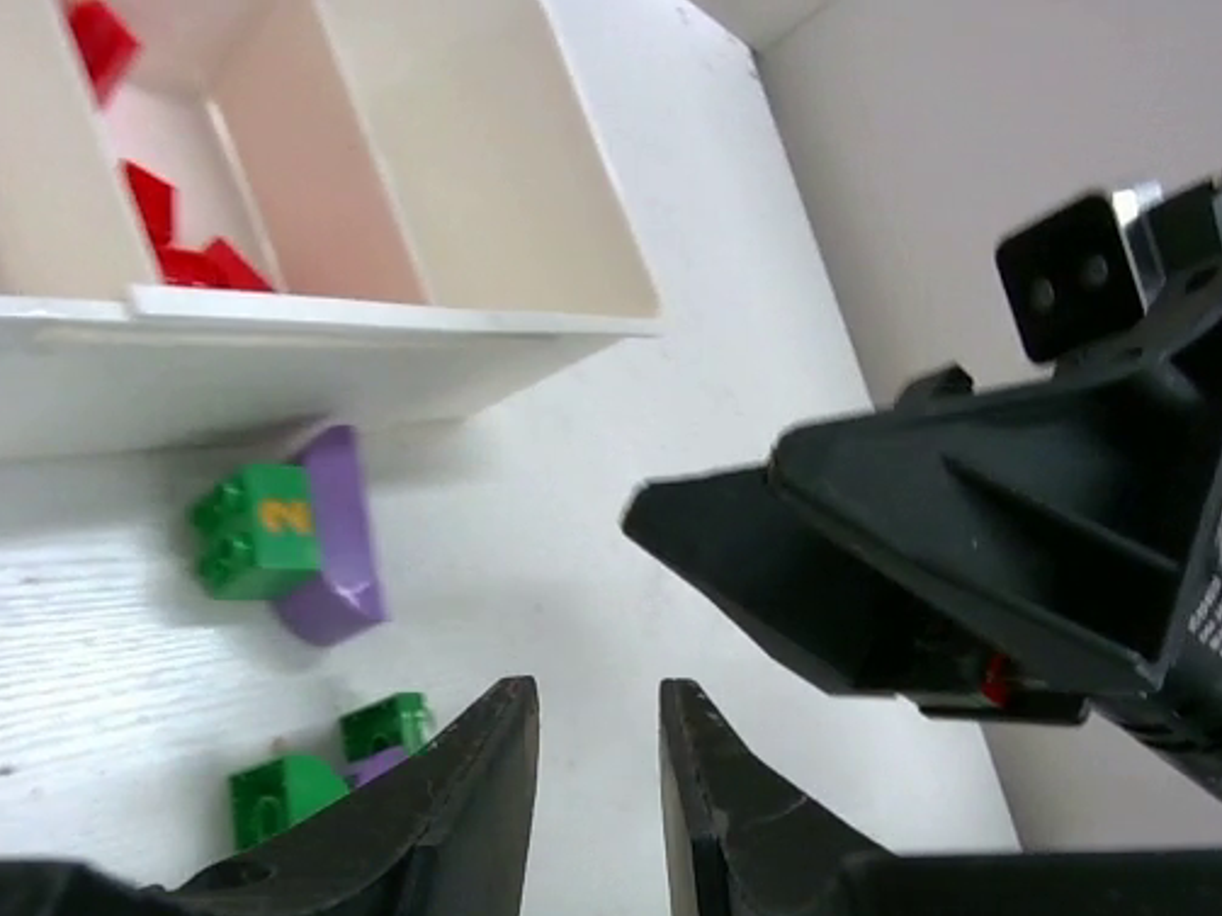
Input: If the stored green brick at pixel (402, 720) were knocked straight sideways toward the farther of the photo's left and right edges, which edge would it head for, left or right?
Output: Right
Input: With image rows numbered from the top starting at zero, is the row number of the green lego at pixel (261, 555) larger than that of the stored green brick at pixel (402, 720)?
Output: No
